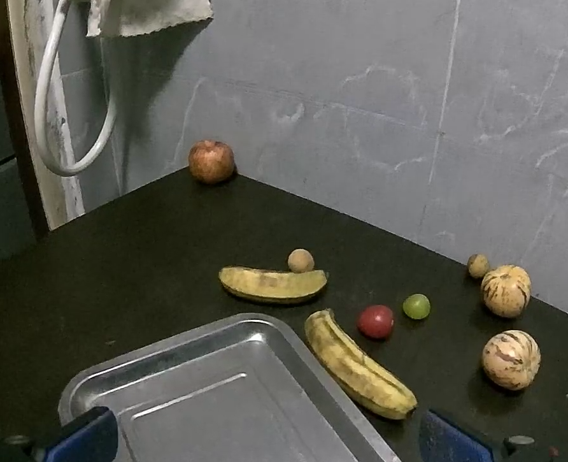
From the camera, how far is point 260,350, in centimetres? ~39.8 cm
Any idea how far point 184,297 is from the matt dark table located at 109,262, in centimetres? ~11.1 cm
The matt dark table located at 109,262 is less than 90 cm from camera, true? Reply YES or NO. YES
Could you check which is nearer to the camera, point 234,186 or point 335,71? Point 335,71
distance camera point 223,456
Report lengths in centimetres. ~31.0 cm
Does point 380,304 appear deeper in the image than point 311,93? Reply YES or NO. NO
